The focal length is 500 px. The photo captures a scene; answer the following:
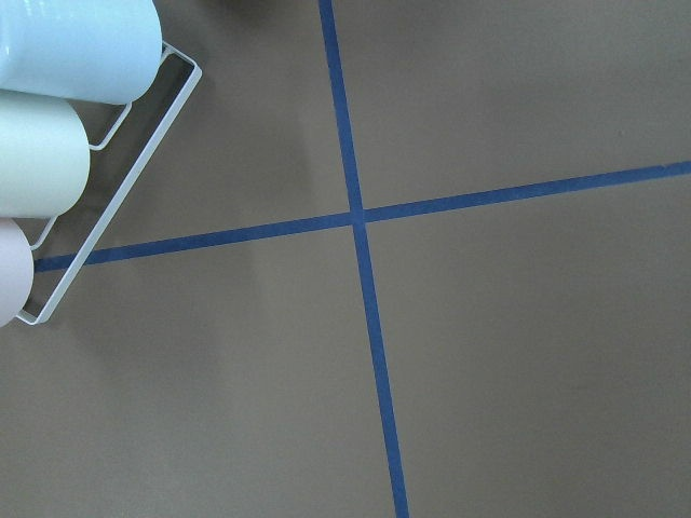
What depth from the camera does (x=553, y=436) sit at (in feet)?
1.251

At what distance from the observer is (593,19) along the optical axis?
37.6cm

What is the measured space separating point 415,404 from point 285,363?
103 millimetres

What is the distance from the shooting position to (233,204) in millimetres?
375

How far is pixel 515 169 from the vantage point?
0.377 metres

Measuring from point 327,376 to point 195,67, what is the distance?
0.810 feet

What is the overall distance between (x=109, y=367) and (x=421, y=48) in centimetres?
33.4

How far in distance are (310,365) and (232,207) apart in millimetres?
132

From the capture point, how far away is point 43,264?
37.4 centimetres

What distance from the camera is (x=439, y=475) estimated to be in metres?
0.381

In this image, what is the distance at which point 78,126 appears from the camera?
0.279 metres

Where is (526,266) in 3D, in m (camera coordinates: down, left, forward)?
(0.003, -0.136, 0.378)

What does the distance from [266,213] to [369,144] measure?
0.093m

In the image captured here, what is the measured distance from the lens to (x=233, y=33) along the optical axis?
37.3cm

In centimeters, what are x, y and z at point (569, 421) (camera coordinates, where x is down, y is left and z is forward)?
(12.1, -17.0, 38.1)

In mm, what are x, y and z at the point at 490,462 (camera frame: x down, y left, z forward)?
(152, -110, 381)

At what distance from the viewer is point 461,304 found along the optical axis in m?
0.378

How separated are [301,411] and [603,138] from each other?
1.005ft
